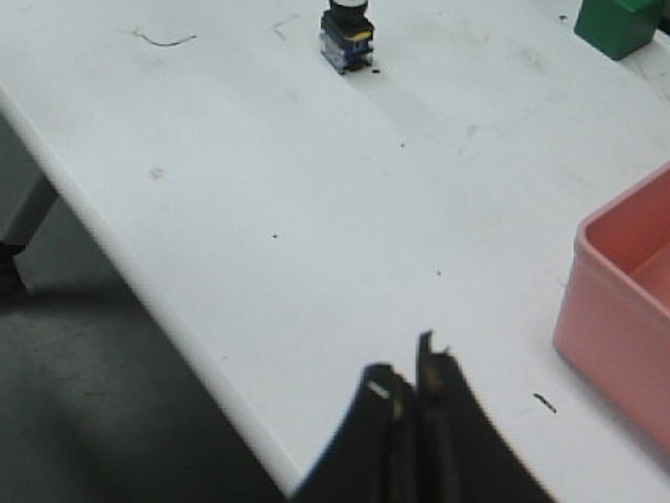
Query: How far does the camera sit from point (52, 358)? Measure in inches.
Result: 50.2 inches.
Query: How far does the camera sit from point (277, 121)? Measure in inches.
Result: 22.4 inches.
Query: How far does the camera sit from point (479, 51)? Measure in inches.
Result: 24.7 inches.
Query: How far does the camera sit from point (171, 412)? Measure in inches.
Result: 48.2 inches.
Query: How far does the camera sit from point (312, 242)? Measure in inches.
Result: 19.8 inches.
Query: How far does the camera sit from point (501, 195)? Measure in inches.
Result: 21.0 inches.
